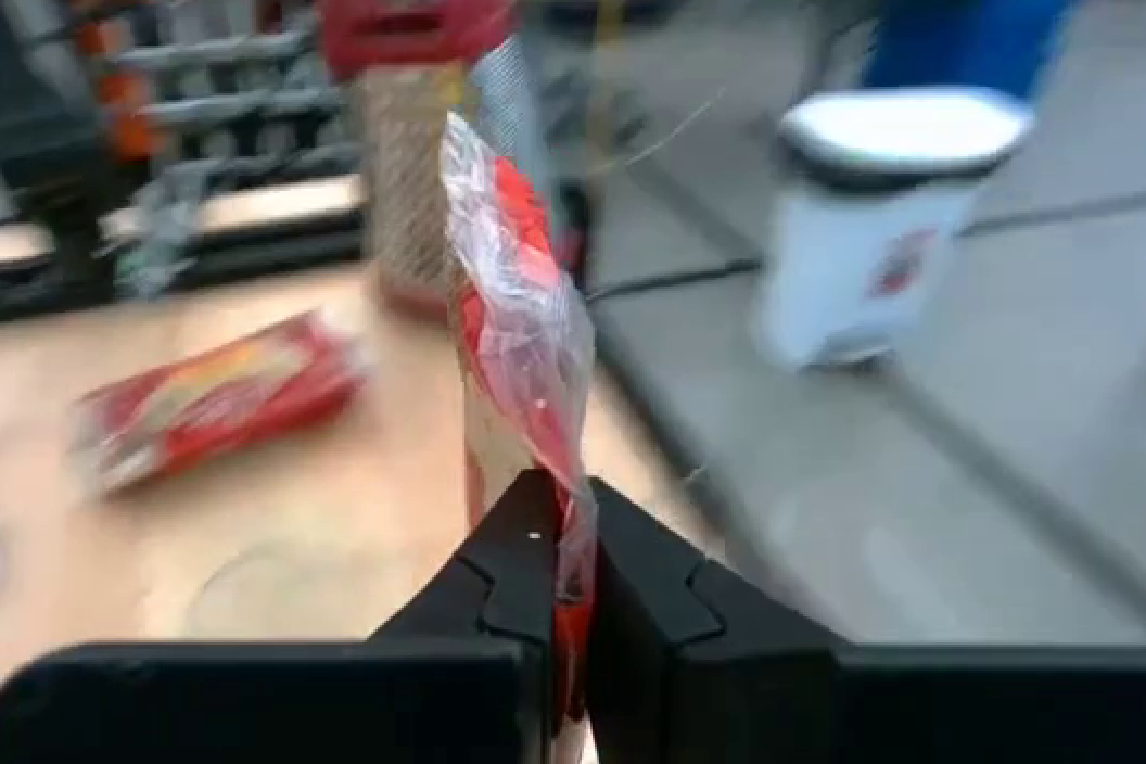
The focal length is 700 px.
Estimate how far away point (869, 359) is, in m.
1.777
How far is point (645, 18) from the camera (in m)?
3.992
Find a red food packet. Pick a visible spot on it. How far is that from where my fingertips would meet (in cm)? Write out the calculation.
Where the fingertips would meet: at (553, 499), depth ≈ 10.9 cm
Red food packet: at (272, 383), depth ≈ 44.6 cm
Ahead = object depth - fingertip depth = 44.6 - 10.9 = 33.7 cm
Right of the fingertips ≈ -14.6 cm
Down from the fingertips ≈ -1.6 cm
Straight-line distance = sqrt(ahead^2 + right^2 + down^2) = sqrt(33.7^2 + (-14.6)^2 + (-1.6)^2) = 36.8 cm
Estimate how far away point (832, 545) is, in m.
1.378
